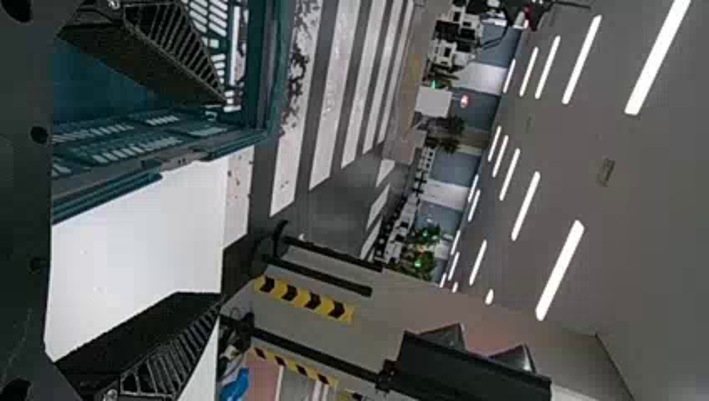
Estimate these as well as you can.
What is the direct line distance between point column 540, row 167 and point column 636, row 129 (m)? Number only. 2.79
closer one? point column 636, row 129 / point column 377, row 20 point column 636, row 129
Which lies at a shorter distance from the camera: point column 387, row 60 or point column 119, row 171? point column 119, row 171
